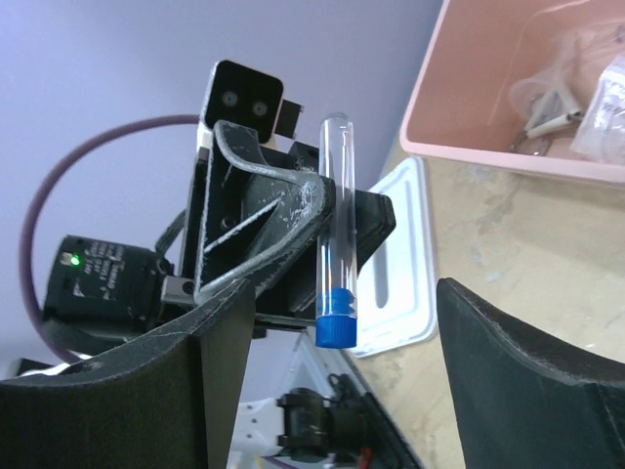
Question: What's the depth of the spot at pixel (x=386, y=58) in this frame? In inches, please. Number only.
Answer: 29.8

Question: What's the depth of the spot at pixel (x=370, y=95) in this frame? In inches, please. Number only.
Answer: 30.2

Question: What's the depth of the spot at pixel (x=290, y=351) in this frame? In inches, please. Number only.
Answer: 35.7

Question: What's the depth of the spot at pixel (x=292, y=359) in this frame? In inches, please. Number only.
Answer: 35.9

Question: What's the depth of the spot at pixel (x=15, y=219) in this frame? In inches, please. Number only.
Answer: 26.0

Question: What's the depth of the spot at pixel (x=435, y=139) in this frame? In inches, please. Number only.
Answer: 18.2

